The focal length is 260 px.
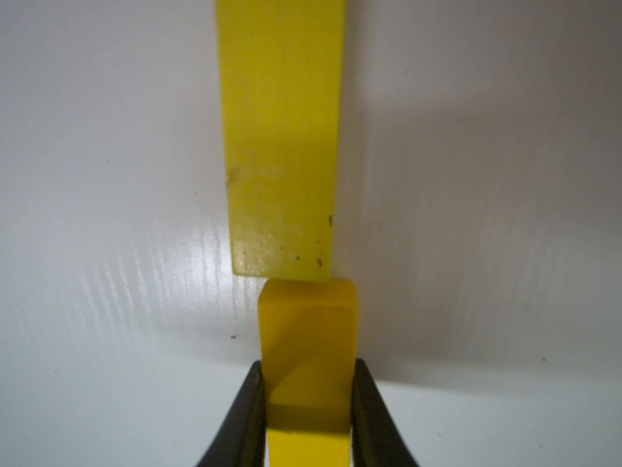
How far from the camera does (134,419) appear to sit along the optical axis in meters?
0.116

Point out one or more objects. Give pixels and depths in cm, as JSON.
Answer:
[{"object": "lemon-yellow bar", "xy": [281, 141], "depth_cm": 6.8}, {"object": "deep-yellow bar", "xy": [307, 323], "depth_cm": 7.7}]

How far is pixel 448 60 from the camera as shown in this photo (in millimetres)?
71

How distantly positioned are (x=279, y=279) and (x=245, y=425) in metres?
0.037

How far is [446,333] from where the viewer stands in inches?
3.93

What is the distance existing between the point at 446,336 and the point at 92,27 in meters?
0.146

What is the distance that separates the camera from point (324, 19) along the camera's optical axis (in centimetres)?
5.9

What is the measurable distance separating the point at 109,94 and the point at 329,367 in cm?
10.0

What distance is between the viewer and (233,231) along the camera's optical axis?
7.5cm

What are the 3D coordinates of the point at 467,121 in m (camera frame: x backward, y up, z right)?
(-0.075, 0.030, 0.045)

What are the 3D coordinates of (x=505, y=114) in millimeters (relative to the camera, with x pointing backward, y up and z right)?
(-74, 31, 54)

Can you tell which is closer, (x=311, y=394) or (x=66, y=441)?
(x=311, y=394)

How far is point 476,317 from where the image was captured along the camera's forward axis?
3.83 inches

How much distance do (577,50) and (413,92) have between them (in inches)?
1.62

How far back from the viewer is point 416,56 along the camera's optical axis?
0.232 ft

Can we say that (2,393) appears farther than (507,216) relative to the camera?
Yes

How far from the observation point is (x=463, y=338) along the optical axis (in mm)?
100

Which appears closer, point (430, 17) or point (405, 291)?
point (430, 17)
